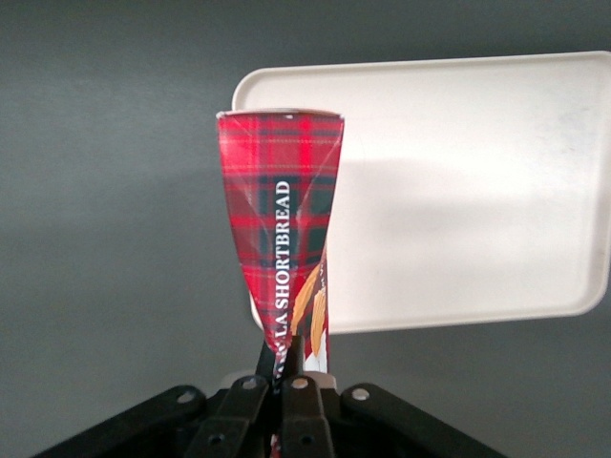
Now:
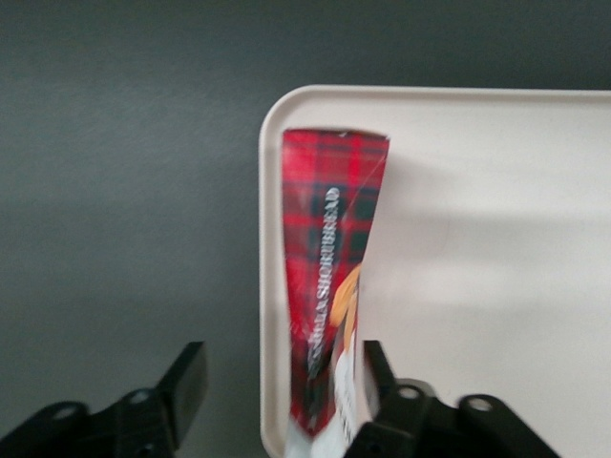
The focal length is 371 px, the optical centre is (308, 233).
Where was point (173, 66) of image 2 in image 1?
[165, 61]
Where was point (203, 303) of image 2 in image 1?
[202, 228]
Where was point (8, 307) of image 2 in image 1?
[62, 245]
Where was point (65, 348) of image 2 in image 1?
[106, 271]
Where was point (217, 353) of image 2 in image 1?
[215, 263]
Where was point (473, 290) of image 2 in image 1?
[385, 201]
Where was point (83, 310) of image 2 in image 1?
[117, 241]
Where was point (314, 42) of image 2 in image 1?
[261, 38]
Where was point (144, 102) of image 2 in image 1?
[148, 88]
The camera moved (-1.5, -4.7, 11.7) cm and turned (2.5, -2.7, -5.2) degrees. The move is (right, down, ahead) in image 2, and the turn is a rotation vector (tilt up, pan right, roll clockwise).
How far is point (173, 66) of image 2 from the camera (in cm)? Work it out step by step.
In image 1: (165, 61)
Lens distortion: small
Without the rotation = (165, 61) rotated by (-2.5, 2.7, 5.2) degrees = (202, 72)
Shift in x = 202 - 173 = 29 px
Pixels from centre = 202 - 308 = -106 px
Depth = (focal length * move right - pixels from centre * move ahead) / shift = (371 * (-1.5) - (-106) * 11.7) / 29 = (-556.5 - (-1240.2)) / 29 = 683.7 / 29 = 23.6 cm
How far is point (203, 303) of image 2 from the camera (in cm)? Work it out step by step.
In image 1: (202, 228)
Lens distortion: small
Without the rotation = (202, 228) rotated by (-2.5, 2.7, 5.2) degrees = (221, 235)
Shift in y = 235 - 303 = -68 px
Pixels from centre = 235 - 233 = 2 px
Depth = (focal length * move down - pixels from centre * move ahead) / shift = (371 * (-4.7) - 2 * 11.7) / (-68) = (-1743.7 - 23.4) / (-68) = -1767.1 / (-68) = 26.0 cm
